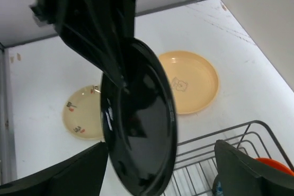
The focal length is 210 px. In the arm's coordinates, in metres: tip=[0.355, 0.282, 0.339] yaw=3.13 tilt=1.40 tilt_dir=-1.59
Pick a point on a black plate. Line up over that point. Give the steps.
Black plate: pixel (138, 123)
Where the gripper would land: (160, 159)
Error right in the image: about -0.024 m
Error up in the image: about 0.048 m
Image right, in the arm's axes = (cos(yaw), sin(yaw)) = (cos(3.13), sin(3.13)) = (-1.000, 0.012)
Image up, in the arm's axes = (-sin(yaw), cos(yaw)) = (-0.012, -1.000)
Move = error right * image right + error up * image up = -0.024 * (-1.000, 0.012) + 0.048 * (-0.012, -1.000) = (0.023, -0.048) m
New position = tip + move = (0.355, 0.282) + (0.023, -0.048) = (0.378, 0.234) m
Length of the move = sqrt(0.023^2 + (-0.048)^2) = 0.053 m
Lined up before moving (within 0.02 m)? 0.053 >= 0.02, so no
